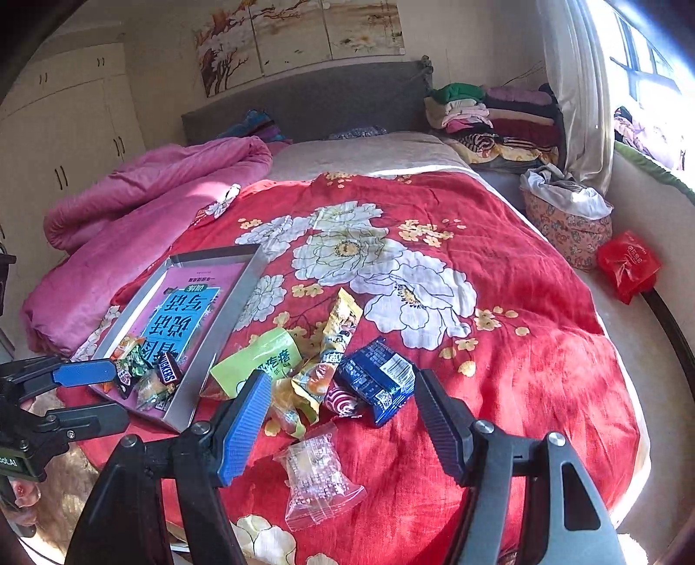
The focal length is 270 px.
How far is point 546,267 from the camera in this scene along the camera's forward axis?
26.9cm

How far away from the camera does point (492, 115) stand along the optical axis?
1.130 m

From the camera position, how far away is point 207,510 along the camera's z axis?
0.043 meters

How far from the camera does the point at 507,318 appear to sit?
0.261m

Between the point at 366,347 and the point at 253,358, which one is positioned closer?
the point at 253,358

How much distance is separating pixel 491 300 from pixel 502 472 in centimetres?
26.9

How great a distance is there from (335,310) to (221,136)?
223.7 cm

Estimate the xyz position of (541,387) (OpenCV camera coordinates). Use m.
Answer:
(0.177, 0.075, 0.184)

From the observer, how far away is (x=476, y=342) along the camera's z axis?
233 mm

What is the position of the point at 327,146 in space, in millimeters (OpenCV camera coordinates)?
(-99, -926, 1369)

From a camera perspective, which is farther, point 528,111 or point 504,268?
point 528,111

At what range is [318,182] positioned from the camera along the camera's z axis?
680 millimetres

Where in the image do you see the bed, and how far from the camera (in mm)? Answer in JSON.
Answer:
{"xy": [499, 347], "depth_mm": 224}

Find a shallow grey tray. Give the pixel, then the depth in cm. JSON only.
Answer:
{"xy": [243, 300], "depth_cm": 34.6}

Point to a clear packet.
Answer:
(317, 482)

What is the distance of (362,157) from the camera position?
962 mm

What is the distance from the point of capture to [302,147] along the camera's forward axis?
1.474 metres

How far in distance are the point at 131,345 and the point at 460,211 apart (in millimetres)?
589

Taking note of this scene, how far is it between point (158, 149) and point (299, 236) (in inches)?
35.07
